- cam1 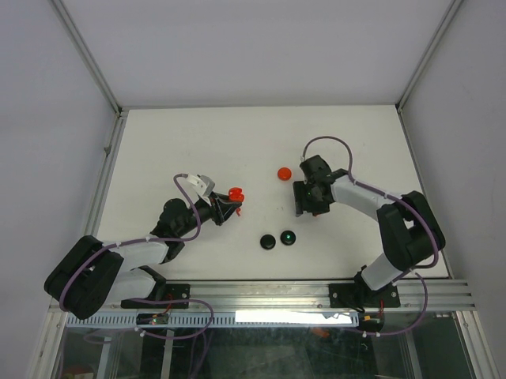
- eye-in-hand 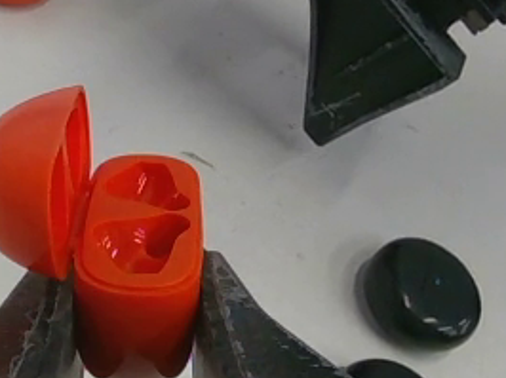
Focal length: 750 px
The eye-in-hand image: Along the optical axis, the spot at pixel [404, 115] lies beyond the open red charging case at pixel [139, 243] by 0.28 m.
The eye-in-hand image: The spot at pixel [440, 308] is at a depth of 0.31 m.
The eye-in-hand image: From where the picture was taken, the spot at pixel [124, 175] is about 0.14 m away.
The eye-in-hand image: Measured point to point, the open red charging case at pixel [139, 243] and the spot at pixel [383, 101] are 0.21 m apart.
